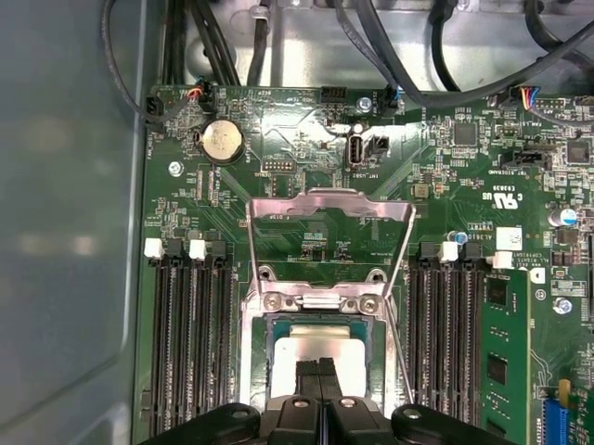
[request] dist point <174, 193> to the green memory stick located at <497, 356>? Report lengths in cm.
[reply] 17.0 cm.
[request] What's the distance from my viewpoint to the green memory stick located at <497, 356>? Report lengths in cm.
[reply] 16.4 cm.
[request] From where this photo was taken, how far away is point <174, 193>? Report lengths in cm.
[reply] 18.5 cm.
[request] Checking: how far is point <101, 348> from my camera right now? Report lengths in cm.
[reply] 15.4 cm.
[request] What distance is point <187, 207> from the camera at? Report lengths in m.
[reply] 0.185 m.
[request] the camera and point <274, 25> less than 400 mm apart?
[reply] Yes.
